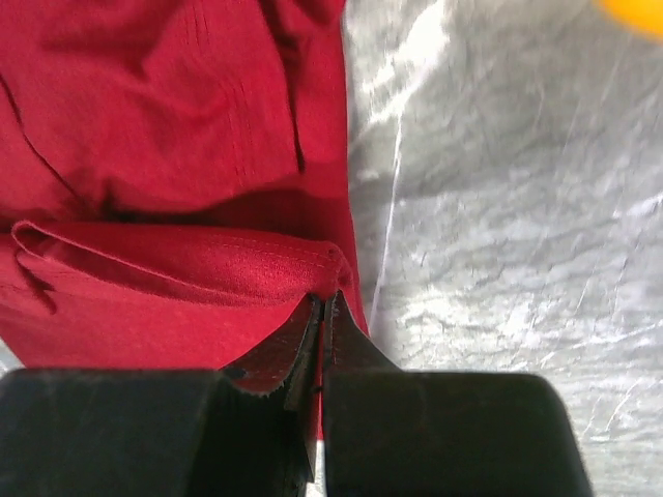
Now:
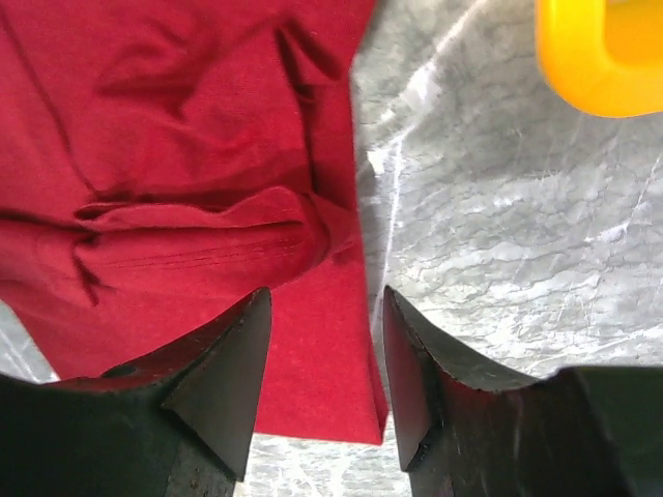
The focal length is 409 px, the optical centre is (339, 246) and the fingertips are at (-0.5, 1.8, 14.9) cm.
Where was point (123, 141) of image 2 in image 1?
[80, 108]
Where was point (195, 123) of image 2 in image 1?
[160, 84]
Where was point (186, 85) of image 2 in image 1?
[149, 39]
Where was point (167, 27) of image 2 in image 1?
out of view
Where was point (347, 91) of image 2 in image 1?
[339, 43]
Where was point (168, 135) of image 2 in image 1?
[131, 99]
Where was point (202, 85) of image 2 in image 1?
[167, 35]
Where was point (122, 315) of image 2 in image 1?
[94, 315]
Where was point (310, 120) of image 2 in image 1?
[294, 78]
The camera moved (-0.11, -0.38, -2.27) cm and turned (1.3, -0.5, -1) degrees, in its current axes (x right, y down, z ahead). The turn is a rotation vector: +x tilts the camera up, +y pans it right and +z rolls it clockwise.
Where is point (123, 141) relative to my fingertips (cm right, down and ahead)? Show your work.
Match in image 1: (80, 108)
Lens distortion: small
Corrected for the turn = (80, 108) rotated by (-1.3, 0.5, 1) degrees = (89, 115)
Disparity in x = 89 - 123 = -34 px
Pixels from centre = 89 - 339 = -250 px
Depth = (focal length × move right - pixels from centre × move ahead) / disparity = (409 × (-0.11) - (-250) × (-2.27)) / (-34) = (-44.99 - 567.5) / (-34) = -612.49 / (-34) = 18.0 cm
Right of the camera = (x - centre x) × depth / focal length = (123 - 339) × 18.0 / 409 = -9.5 cm
Down from the camera = (y - centre y) × depth / focal length = (141 - 246) × 18.0 / 409 = -4.6 cm
From the fingertips = (right, down, depth) - fingertips = (-9.5, -4.6, 18.0) - (-0.5, 1.8, 14.9) = (-9.0, -6.4, 3.1) cm
Would the fingertips close on that exact spot? no
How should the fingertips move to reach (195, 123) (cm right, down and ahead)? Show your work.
Match in image 1: (160, 84)
Lens distortion: small
Corrected for the turn = (160, 84) rotated by (-1.3, 0.5, 1) degrees = (169, 92)
Disparity in y = 92 - 123 = -31 px
Pixels from centre = 92 - 246 = -154 px
Depth = (focal length × move down - pixels from centre × move ahead) / disparity = (409 × (-0.38) - (-154) × (-2.27)) / (-31) = (-155.42 - 349.58) / (-31) = -505 / (-31) = 16.3 cm
Right of the camera = (x - centre x) × depth / focal length = (195 - 339) × 16.3 / 409 = -5.7 cm
Down from the camera = (y - centre y) × depth / focal length = (123 - 246) × 16.3 / 409 = -4.9 cm
From the fingertips = (right, down, depth) - fingertips = (-5.7, -4.9, 16.3) - (-0.5, 1.8, 14.9) = (-5.2, -6.7, 1.4) cm
Would the fingertips close on that exact spot? no
